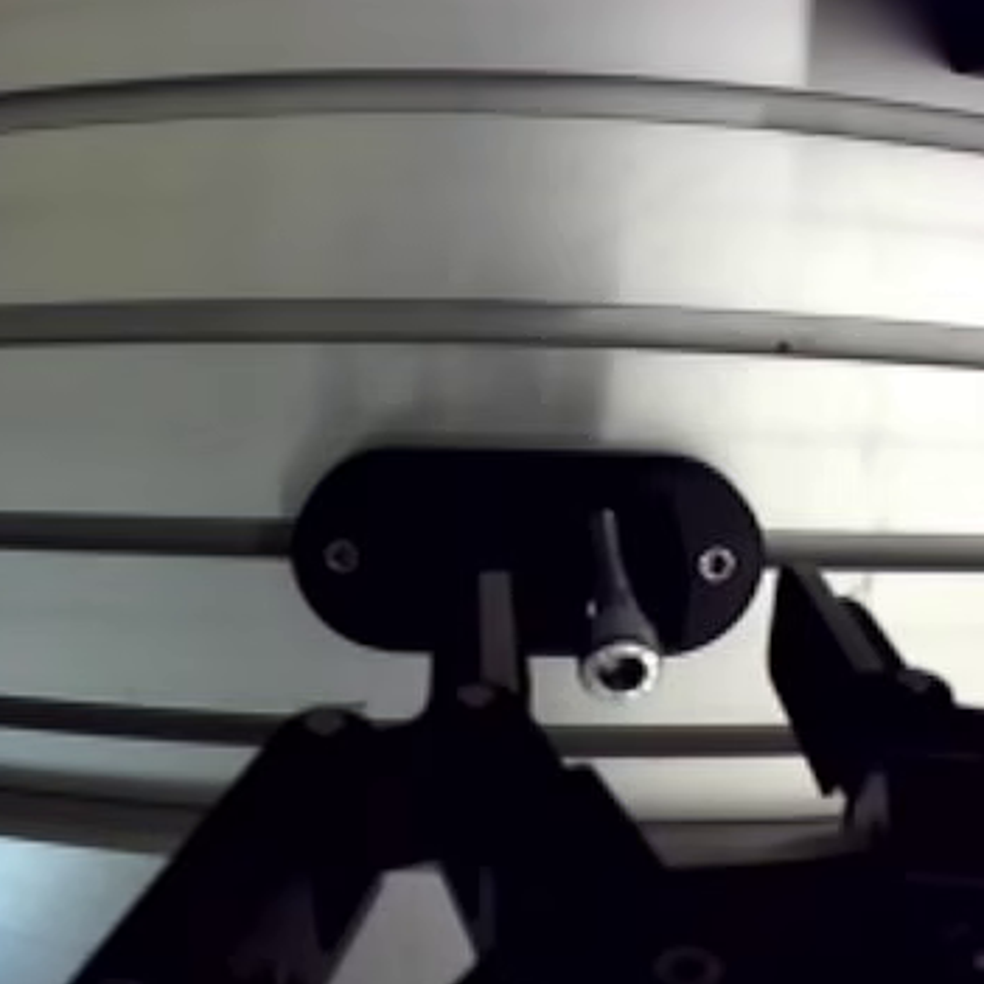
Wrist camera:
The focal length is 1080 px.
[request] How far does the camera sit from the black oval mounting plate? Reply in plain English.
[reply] The black oval mounting plate has a depth from the camera of 232 mm.
